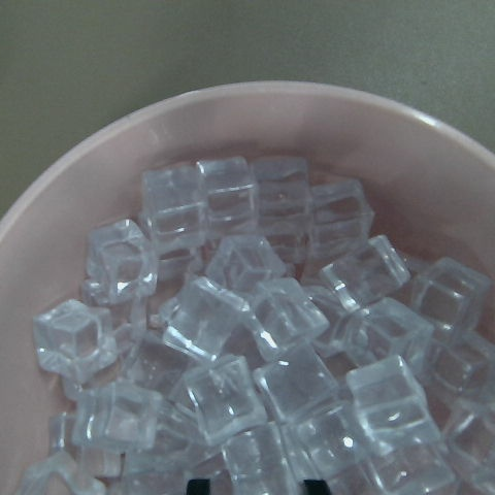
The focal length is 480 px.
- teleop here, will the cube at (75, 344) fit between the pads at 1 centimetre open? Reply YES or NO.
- NO
